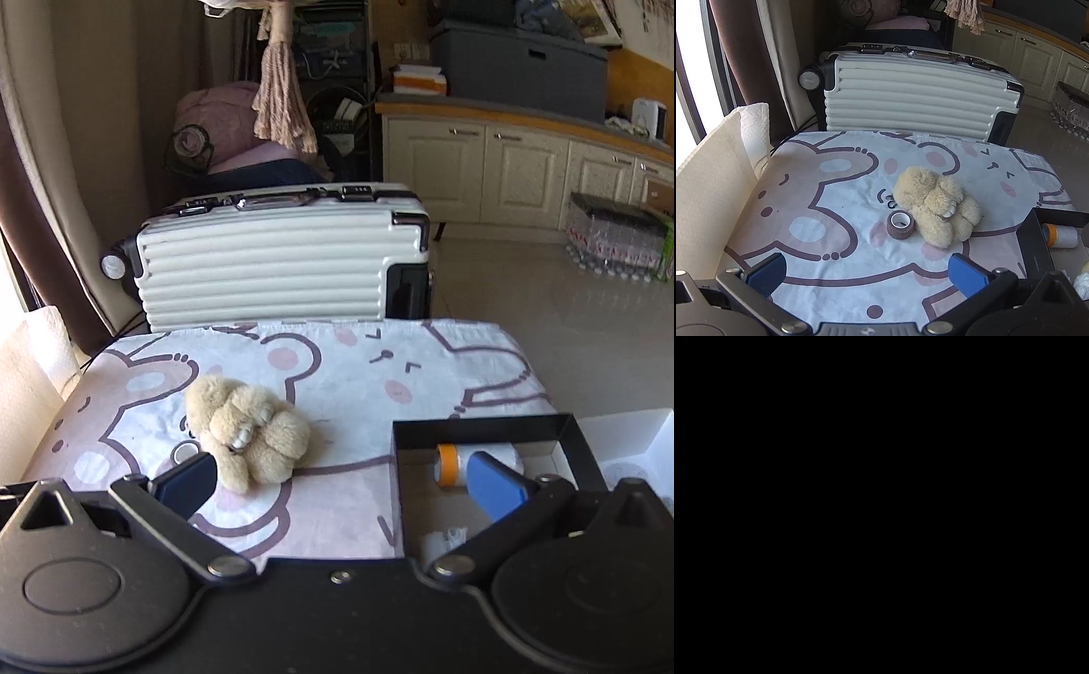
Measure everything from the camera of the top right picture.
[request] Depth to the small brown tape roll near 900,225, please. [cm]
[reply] 38.9
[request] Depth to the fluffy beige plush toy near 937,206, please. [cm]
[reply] 35.4
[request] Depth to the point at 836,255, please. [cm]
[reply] 34.7
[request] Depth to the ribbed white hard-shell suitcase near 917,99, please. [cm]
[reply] 54.5
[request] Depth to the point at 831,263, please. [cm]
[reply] 33.7
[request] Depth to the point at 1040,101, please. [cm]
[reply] 131.2
